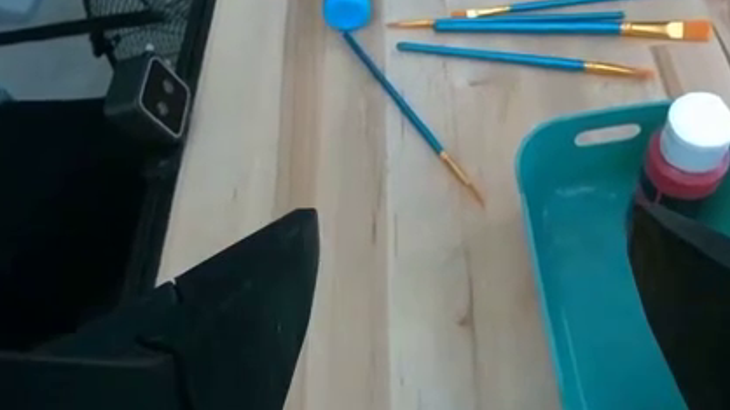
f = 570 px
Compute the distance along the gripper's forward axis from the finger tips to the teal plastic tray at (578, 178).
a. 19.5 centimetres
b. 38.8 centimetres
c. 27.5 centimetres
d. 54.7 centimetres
a. 19.5 centimetres
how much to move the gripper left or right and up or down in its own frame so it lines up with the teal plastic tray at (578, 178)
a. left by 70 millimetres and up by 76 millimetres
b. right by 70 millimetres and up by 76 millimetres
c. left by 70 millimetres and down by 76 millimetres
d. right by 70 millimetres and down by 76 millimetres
d. right by 70 millimetres and down by 76 millimetres
